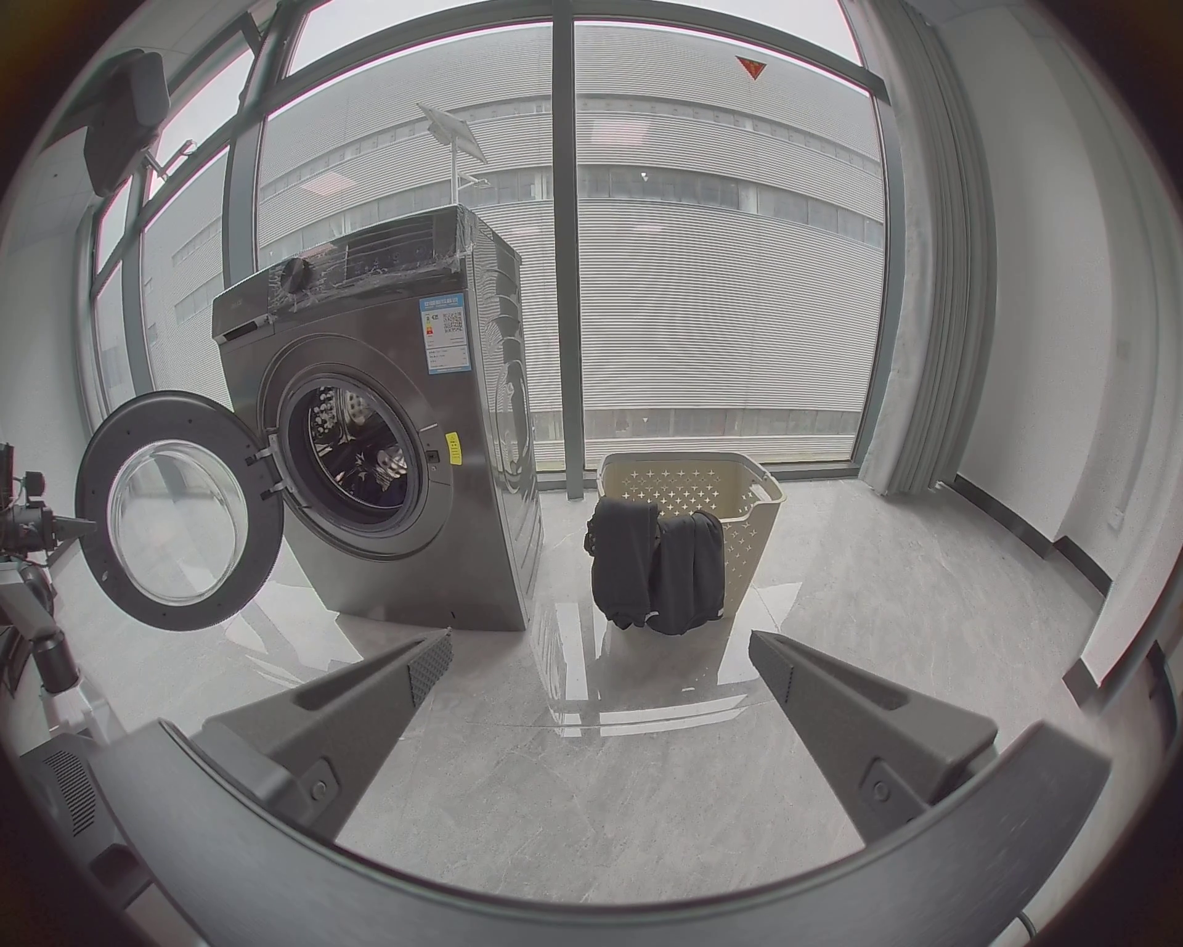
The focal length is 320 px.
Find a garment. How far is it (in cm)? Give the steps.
Position in the image: (621, 528)
Edge pixels: (593, 560), (651, 565)
Apparent size = √((651 − 593)² + (565 − 560)²) = 58 px
Real size ≈ 10.5 cm
Distance = focal length × real size ÷ apparent size = 320 × 10.5 ÷ 58 = 57.9 cm
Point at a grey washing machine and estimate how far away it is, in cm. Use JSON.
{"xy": [376, 353], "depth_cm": 41.7}
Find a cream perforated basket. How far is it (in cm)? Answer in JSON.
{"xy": [729, 484], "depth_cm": 79.3}
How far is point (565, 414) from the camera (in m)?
1.128
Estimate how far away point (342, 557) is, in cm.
59.7
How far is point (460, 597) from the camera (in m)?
0.641
